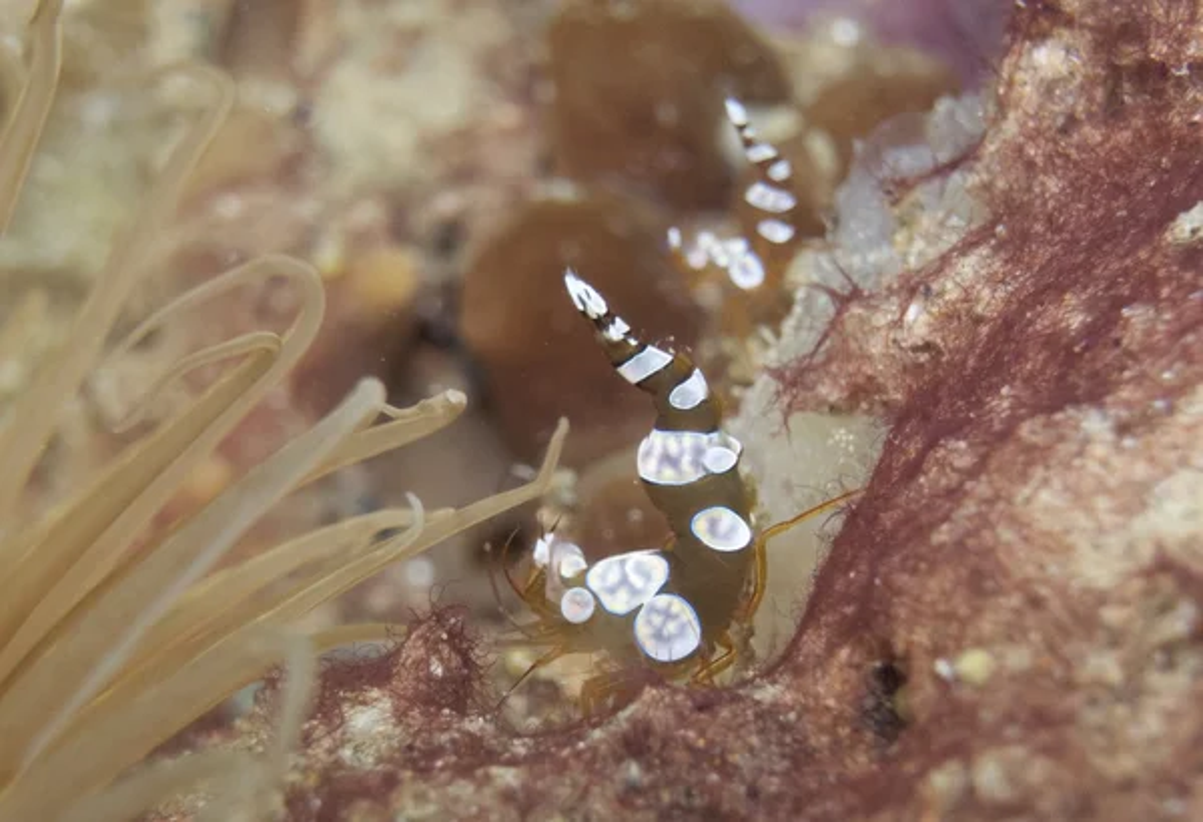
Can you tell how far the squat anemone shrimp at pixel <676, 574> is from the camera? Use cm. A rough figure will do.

4 centimeters

